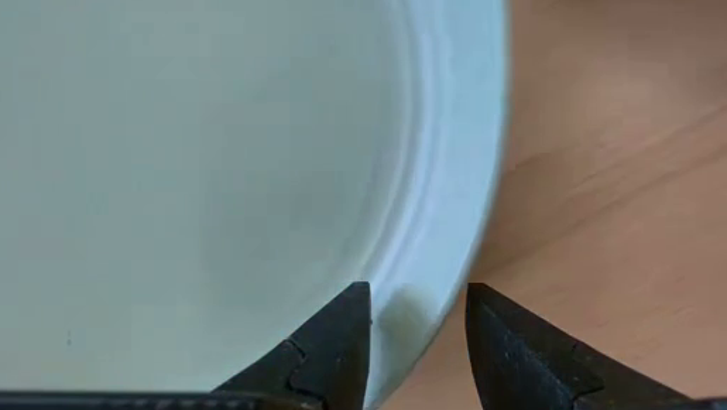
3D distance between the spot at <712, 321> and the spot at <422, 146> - 9.5 centimetres
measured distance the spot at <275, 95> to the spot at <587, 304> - 10.1 centimetres
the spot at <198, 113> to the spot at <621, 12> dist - 10.9 centimetres
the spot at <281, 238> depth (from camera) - 12.4 centimetres
